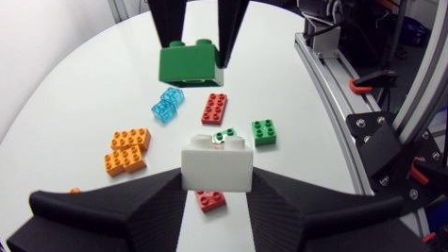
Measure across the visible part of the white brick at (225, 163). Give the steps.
Physical size: about 3.3 cm
Edges: (181, 163), (253, 163)
Apparent size = 253 - 181 = 72 px
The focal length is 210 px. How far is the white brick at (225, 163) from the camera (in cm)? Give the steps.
Distance from the camera = focal length * physical size / apparent size = 210 * 3.3 / 72 = 9.6 cm
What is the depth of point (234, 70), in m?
0.441
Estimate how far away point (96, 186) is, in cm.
29.1
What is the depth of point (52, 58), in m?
0.701
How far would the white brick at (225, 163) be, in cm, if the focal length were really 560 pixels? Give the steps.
Distance from the camera = focal length * physical size / apparent size = 560 * 3.3 / 72 = 25.7 cm
